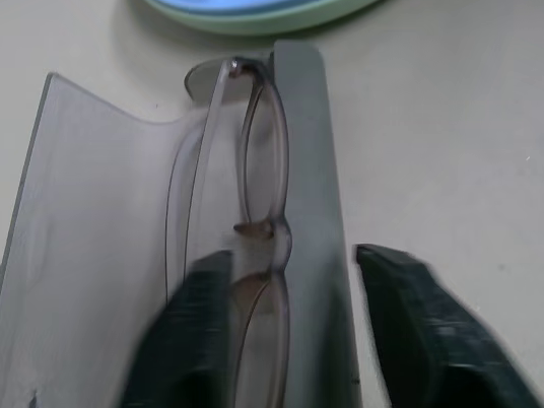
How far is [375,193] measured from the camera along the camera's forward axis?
12.9cm

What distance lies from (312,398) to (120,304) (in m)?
0.08

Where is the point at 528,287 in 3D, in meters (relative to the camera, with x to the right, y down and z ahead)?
(0.071, 0.023, 0.112)

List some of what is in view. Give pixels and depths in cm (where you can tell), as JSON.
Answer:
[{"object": "pale green plate", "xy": [274, 15], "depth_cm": 16.4}, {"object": "glasses", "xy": [264, 175]}]

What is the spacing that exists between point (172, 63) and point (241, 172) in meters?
0.08

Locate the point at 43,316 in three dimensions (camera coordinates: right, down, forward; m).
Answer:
(-0.076, 0.037, 0.127)

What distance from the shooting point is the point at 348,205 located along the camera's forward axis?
130 mm

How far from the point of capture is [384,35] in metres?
0.16

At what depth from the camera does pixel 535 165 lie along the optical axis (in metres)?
0.12

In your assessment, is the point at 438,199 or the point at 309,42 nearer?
the point at 438,199

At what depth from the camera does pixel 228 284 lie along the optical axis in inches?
3.31

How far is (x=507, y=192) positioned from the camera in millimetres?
124

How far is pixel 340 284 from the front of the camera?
4.37 inches

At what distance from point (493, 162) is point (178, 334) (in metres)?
0.11

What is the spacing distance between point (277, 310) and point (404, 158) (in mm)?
68

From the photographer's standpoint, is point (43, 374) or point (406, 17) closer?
point (43, 374)

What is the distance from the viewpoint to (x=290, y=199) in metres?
0.12

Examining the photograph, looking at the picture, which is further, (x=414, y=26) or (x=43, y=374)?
(x=414, y=26)
